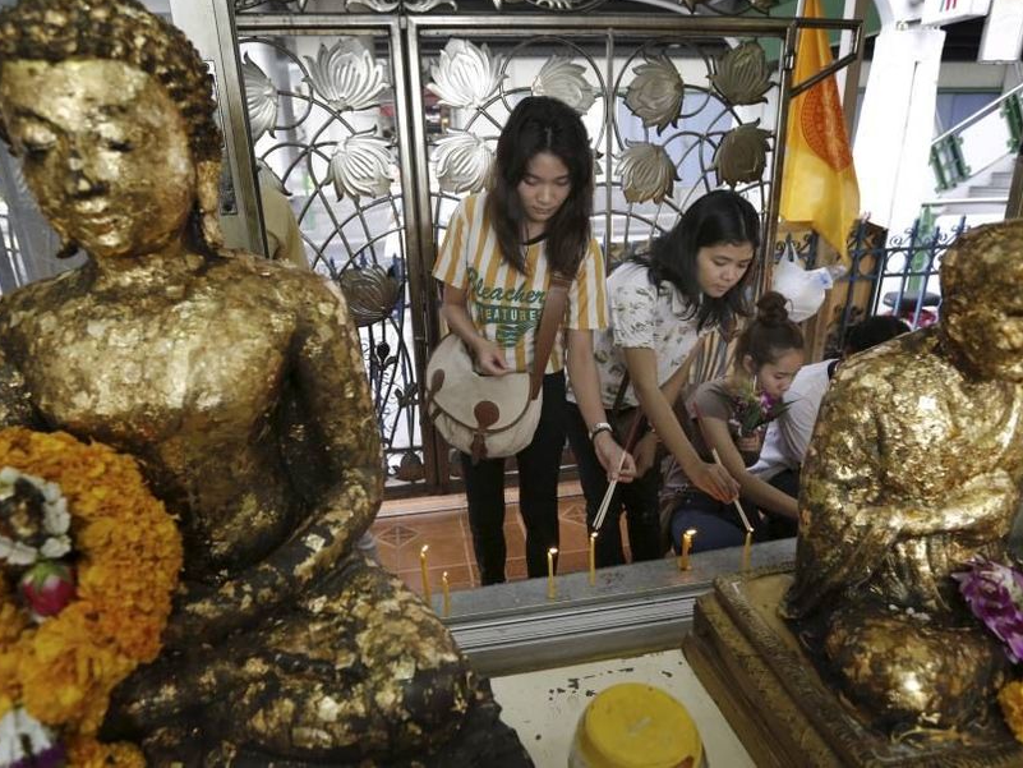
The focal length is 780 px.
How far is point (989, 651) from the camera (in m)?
0.663
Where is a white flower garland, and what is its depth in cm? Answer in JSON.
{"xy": [4, 542], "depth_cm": 46.9}
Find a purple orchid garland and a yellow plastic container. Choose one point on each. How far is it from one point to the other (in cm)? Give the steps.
Purple orchid garland: at (1018, 614), depth ≈ 66.2 cm
Yellow plastic container: at (636, 731), depth ≈ 61.6 cm
Difference in the image plane ≈ 33.9 cm
Depth difference = 66.2 − 61.6 = 4.6 cm
Straight-line distance = √(difference in the image plane² + depth difference²) = √(33.9² + 4.6²) = 34.2 cm
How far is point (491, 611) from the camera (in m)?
0.938
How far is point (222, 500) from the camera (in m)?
0.629
